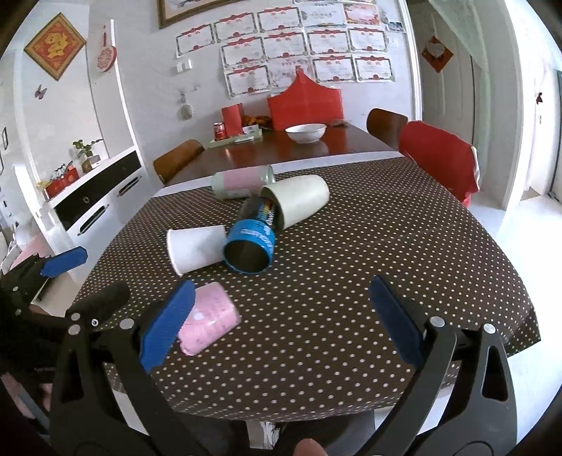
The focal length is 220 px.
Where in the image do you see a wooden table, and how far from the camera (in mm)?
(281, 151), 790 mm

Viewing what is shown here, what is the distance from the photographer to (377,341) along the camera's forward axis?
0.181 m

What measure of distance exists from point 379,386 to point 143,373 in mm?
197

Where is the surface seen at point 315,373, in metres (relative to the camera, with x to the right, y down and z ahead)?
(0.032, 0.151, 0.167)

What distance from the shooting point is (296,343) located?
0.654 ft

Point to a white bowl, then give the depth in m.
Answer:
(305, 132), 0.798 m

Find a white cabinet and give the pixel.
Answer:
(91, 196)

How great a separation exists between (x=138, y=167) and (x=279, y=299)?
165.7 cm

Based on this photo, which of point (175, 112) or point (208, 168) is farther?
point (175, 112)

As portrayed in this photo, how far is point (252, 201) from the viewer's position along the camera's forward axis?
340mm

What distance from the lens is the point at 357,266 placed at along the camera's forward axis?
0.274 m

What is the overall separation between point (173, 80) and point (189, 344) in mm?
1579

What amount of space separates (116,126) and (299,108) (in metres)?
1.437

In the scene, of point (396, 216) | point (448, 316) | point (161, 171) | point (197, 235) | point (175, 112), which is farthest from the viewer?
point (175, 112)

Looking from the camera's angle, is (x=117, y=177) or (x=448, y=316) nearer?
(x=448, y=316)

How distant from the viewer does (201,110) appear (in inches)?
49.96

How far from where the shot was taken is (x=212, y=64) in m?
1.096

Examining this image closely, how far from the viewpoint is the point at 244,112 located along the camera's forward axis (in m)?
1.290

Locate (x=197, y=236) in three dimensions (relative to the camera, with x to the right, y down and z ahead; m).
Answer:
(-0.124, 0.030, 0.296)

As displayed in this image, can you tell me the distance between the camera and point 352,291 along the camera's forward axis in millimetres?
244
